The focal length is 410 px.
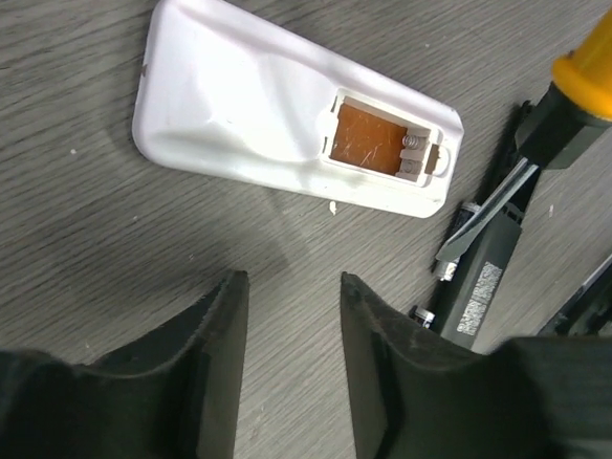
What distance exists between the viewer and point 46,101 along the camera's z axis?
0.108m

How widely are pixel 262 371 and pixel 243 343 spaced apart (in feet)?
0.184

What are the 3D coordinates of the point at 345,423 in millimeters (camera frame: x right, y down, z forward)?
(20, 101, 212)

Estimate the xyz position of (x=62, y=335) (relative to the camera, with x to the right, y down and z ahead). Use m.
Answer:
(-0.075, 0.033, 0.125)

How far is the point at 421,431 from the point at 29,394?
4.8cm

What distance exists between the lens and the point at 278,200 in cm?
15.6

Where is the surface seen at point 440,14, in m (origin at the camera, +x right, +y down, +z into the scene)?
(0.059, -0.094, 0.178)

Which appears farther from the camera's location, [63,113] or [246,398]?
[246,398]

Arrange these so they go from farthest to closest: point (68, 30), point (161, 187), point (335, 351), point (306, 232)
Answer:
point (335, 351) → point (306, 232) → point (161, 187) → point (68, 30)

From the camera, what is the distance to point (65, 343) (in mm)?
126

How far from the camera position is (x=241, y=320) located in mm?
120

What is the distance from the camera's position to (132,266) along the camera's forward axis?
0.132m

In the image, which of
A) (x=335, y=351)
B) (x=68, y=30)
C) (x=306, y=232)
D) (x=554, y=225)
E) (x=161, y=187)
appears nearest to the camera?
(x=68, y=30)

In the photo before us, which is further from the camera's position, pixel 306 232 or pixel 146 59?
pixel 306 232

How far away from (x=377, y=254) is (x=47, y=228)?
133mm

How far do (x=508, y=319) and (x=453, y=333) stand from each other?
0.284 feet

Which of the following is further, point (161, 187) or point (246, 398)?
point (246, 398)

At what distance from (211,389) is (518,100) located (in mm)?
223

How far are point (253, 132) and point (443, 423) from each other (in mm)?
96

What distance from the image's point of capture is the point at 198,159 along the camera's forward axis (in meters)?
0.119

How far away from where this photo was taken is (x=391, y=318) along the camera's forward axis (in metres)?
0.100

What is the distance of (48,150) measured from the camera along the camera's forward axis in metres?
0.111

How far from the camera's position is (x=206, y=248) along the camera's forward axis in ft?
0.475
